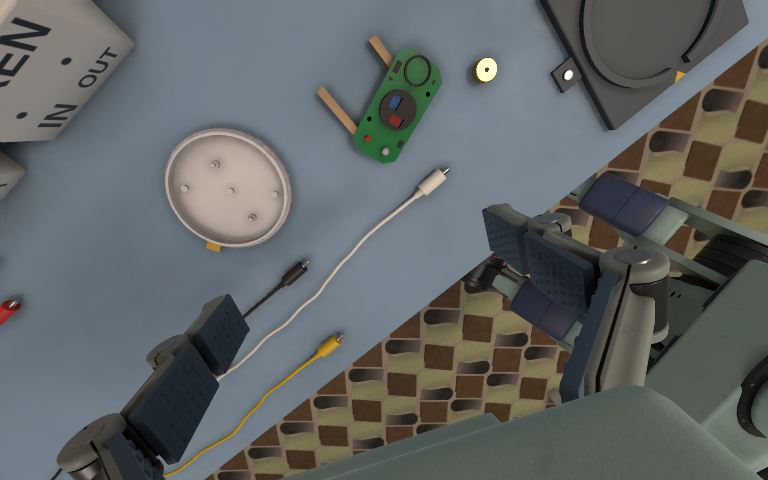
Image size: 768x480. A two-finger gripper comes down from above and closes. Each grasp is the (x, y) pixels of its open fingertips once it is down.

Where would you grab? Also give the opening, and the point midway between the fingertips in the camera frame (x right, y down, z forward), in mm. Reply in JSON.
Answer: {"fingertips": [[475, 48], [486, 94]], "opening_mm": 42, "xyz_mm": [93, -160, 300]}

